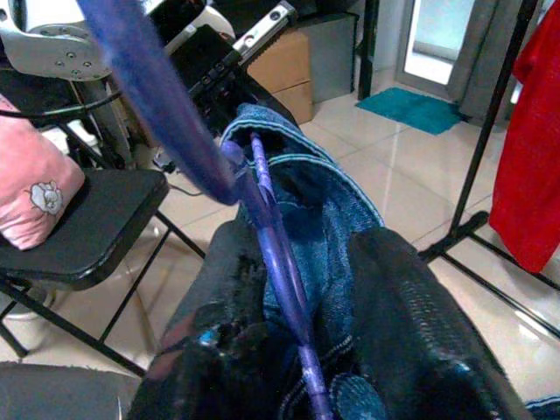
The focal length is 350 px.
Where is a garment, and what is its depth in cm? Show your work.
Position in the image: (526, 207)
Opposite edges: (524, 49), (524, 267)
Apparent size = 267 - 49 = 218 px
Actual size: about 48.8 cm
Distance = focal length * actual size / apparent size = 350 * 48.8 / 218 = 78.3 cm
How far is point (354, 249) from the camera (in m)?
0.08
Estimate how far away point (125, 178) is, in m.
0.92
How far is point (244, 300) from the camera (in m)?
0.06
